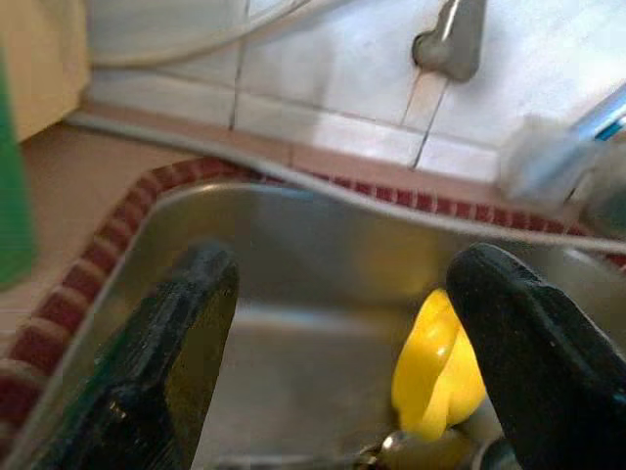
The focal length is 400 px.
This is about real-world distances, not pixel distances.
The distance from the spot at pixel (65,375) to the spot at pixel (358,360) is 25.7 centimeters.
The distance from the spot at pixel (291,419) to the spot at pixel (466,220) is 21.8 centimeters.
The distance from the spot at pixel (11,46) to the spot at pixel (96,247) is 10.2 centimeters.
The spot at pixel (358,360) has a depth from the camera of 35.7 centimeters.
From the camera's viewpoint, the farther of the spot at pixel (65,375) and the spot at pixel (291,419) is the spot at pixel (291,419).
